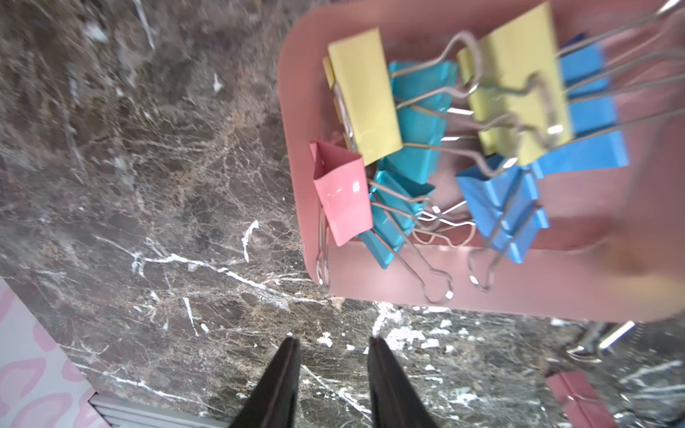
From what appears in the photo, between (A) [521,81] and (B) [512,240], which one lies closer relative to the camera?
(A) [521,81]

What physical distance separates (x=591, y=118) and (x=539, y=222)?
0.055 meters

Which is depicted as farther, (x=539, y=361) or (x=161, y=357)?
(x=161, y=357)

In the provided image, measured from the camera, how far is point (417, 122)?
0.377ft

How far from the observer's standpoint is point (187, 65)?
0.142 metres

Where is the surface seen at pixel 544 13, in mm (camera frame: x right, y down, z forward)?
(72, -67, 89)

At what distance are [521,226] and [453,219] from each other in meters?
0.035

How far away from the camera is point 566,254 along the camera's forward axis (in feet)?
0.512

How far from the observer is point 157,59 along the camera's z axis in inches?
5.65

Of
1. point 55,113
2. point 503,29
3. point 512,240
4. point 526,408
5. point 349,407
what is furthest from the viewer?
point 349,407

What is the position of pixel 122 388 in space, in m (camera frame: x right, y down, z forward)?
(-0.348, 0.258, 0.367)

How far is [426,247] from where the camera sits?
0.557ft

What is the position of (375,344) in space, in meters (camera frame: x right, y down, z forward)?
(0.012, 0.046, 0.091)

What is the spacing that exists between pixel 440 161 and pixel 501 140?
3.4cm

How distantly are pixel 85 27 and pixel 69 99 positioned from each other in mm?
53

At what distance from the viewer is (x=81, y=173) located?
0.192 metres

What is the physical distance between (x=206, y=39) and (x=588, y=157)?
20.0 centimetres

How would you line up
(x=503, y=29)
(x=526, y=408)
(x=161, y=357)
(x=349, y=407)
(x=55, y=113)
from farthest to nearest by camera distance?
(x=161, y=357) → (x=349, y=407) → (x=526, y=408) → (x=55, y=113) → (x=503, y=29)

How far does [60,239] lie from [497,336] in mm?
416

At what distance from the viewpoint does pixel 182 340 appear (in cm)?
27.5

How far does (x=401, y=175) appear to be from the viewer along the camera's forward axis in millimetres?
129

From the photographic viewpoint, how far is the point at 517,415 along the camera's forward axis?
0.232 m

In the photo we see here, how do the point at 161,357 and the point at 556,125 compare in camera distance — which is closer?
the point at 556,125
